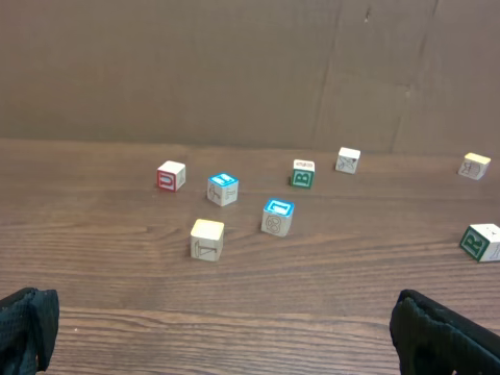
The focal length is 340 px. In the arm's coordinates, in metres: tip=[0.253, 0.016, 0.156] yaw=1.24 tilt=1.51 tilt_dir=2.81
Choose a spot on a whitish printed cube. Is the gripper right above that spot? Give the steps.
Whitish printed cube: at (486, 243)
Where the gripper would land: below the image
Offset right in the image ~ 0.301 m
Offset up in the image ~ 0.217 m
Image right, in the arm's axes = (cos(yaw), sin(yaw)) = (cos(1.24), sin(1.24)) = (0.325, 0.946)
Image up, in the arm's axes = (-sin(yaw), cos(yaw)) = (-0.946, 0.325)
Move = offset right * image right + offset up * image up = 0.301 * (0.325, 0.946) + 0.217 * (-0.946, 0.325) = (-0.107, 0.355) m
New position = tip + move = (0.253, 0.016) + (-0.107, 0.355) = (0.146, 0.371) m
Distance to move = sqrt((-0.107)**2 + 0.355**2) = 0.371 m
Lined up (within 0.02 m)? 0.371 >= 0.02, so no
